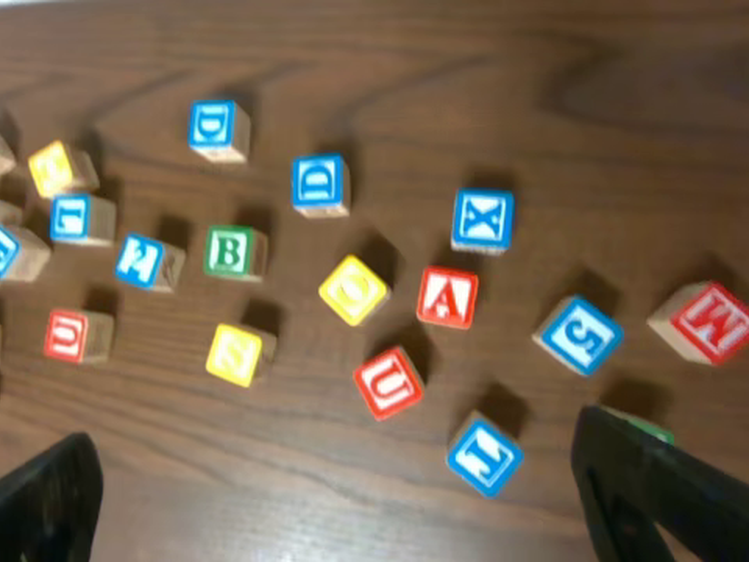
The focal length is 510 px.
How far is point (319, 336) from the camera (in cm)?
32.6
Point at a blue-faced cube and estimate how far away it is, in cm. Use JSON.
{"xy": [219, 117], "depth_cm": 32.1}
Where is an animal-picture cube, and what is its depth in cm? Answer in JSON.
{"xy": [389, 381], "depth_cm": 28.3}
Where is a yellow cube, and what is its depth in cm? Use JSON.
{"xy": [353, 291], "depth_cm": 29.2}
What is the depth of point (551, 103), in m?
0.30
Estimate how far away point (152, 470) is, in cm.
34.7
